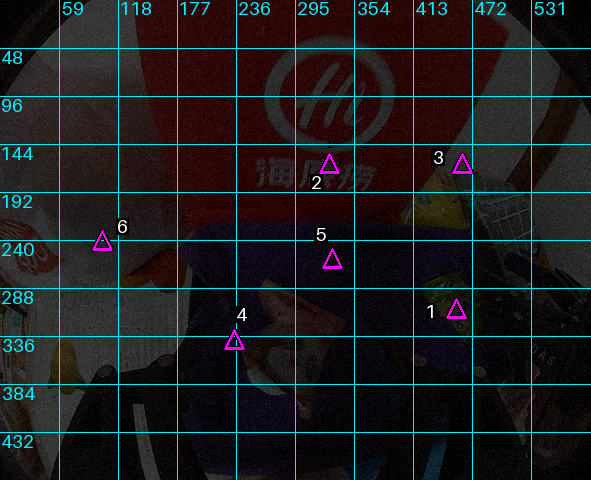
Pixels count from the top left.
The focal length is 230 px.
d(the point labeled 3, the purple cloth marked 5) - 348 millimeters
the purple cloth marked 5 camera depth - 224 millimeters
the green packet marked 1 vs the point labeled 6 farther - The green packet marked 1
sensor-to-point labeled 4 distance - 178 millimeters
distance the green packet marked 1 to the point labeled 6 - 329 millimeters
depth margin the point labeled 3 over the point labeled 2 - 157 millimeters
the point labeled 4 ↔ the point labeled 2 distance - 160 millimeters
